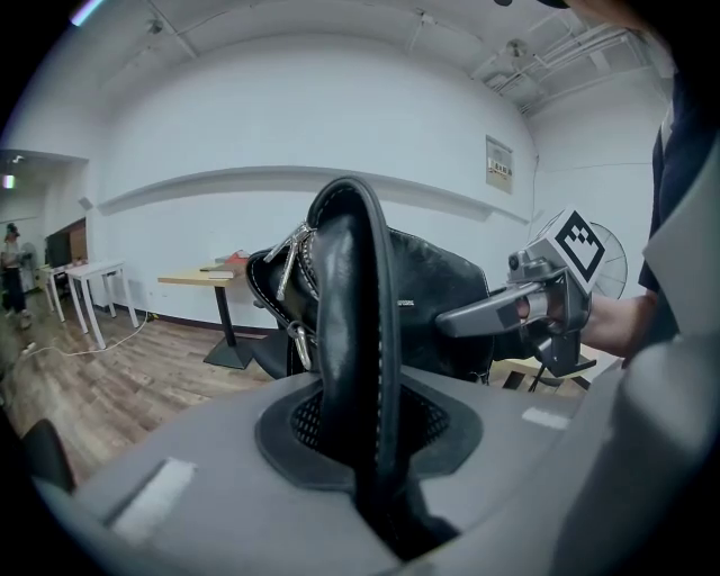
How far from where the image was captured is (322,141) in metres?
0.968

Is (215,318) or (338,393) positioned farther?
(215,318)

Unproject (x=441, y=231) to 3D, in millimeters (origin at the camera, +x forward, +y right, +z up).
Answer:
(1418, 716, 501)

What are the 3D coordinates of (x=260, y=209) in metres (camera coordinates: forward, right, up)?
(1.152, -0.801, 0.603)

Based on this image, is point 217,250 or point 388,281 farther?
point 217,250

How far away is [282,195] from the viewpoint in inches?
45.30

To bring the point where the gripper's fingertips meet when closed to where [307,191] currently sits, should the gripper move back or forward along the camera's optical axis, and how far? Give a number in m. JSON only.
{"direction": "forward", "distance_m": 1.065}

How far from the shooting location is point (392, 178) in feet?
3.723

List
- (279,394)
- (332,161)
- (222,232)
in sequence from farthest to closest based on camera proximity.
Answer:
(222,232)
(332,161)
(279,394)

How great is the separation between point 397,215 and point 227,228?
1.414 m

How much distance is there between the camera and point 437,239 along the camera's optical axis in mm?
1431

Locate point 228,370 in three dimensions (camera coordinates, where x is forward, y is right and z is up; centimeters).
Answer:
(96.7, -96.5, -61.1)

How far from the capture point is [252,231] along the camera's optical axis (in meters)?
1.188

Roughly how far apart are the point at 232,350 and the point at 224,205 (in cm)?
117.7

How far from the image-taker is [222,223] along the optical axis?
112.0 centimetres

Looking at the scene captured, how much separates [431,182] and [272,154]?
1201 mm

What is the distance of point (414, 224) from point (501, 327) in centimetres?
140.4

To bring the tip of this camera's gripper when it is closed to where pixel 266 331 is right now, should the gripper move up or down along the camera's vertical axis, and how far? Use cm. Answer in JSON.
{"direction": "down", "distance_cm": 37.2}

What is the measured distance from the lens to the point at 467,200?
132.3 cm

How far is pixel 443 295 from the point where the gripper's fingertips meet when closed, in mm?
103

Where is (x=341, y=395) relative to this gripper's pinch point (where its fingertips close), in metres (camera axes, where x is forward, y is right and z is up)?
(-0.029, -0.019, -0.005)

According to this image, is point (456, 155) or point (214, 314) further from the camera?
point (214, 314)

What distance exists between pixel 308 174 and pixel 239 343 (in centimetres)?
147.5

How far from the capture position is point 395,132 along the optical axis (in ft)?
3.323

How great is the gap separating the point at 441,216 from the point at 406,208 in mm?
347

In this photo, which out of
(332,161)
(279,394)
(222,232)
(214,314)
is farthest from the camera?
(214,314)

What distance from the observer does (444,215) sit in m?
1.383
